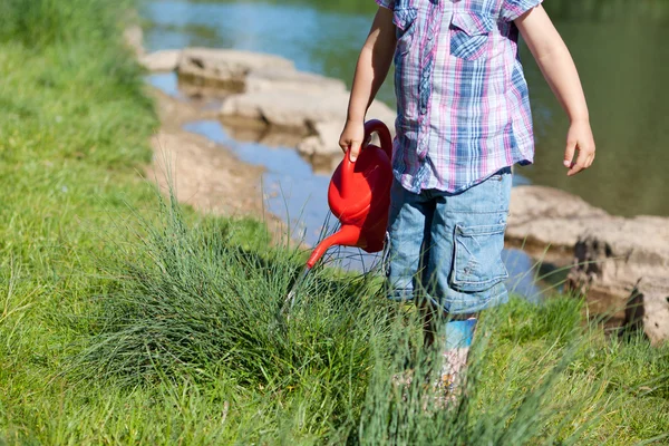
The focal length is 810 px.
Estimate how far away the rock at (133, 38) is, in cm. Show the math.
Edge pixels: (133, 23), (137, 56)
Physical size ≈ 39.2 cm
Size in the image = √((137 - 133)² + (56 - 23)²) = 33 px
Distance from the camera = focal length · physical size / size in the image = 810 · 39.2 / 33 = 962.2 cm
